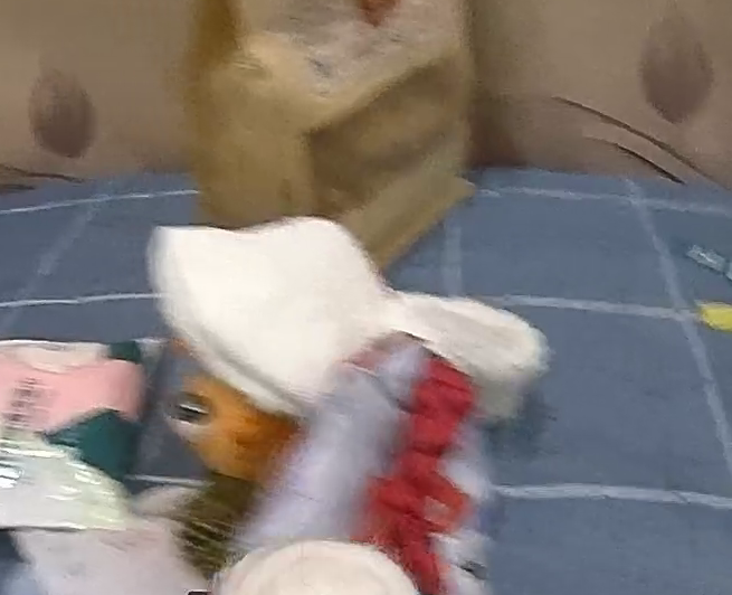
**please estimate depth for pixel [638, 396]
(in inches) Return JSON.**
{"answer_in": 11.2}

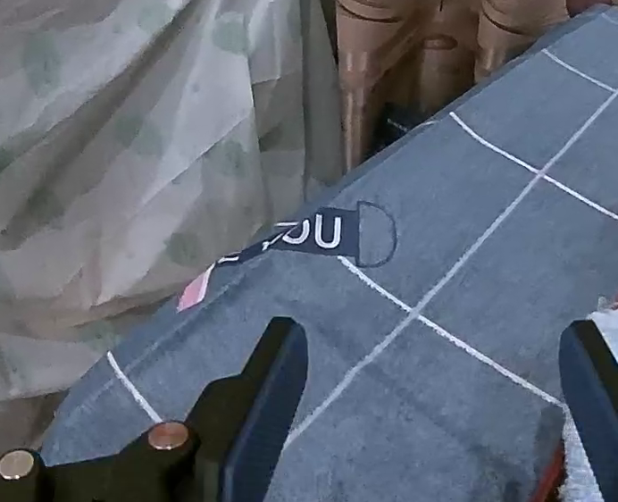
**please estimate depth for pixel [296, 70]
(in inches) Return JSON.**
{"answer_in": 27.6}

